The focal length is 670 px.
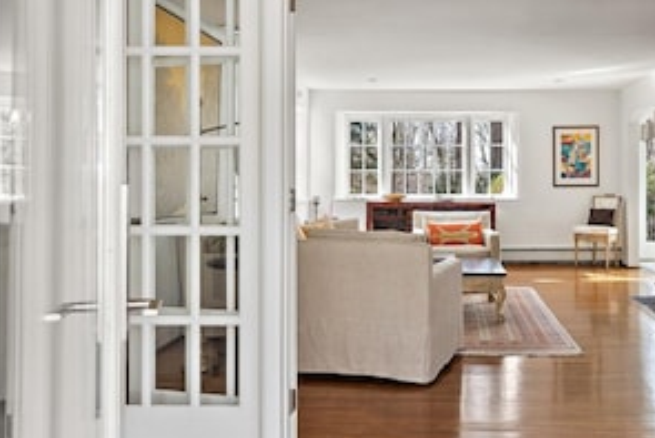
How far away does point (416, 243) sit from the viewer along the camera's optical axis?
3735 millimetres

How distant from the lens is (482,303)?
5.90 m

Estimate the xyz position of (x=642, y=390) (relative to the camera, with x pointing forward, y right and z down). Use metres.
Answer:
(3.31, 1.67, 0.91)

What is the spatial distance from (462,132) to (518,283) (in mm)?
2668

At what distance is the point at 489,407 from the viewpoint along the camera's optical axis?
3233mm

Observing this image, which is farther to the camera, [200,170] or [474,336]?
[474,336]

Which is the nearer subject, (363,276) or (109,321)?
(109,321)

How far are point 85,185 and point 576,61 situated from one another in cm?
637

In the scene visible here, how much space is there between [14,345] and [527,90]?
845 cm

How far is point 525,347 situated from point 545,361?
0.32m

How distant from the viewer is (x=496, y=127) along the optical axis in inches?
344

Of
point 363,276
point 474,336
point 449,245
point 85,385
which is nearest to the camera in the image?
point 85,385

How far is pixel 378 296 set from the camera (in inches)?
149

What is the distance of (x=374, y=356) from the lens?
3770 mm

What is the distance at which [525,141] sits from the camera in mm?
8633

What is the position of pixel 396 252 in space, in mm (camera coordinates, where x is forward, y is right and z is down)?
(3761, 407, 187)

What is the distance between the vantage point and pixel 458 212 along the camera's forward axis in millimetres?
8483

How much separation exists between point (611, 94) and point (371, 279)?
606 centimetres

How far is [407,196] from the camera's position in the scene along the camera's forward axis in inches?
347

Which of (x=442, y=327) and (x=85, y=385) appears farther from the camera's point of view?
(x=442, y=327)

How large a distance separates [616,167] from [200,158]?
702 cm

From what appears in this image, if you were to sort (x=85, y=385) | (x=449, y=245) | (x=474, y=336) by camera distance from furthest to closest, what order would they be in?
(x=449, y=245) > (x=474, y=336) > (x=85, y=385)

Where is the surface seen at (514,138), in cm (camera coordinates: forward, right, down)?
(864, 252, -107)
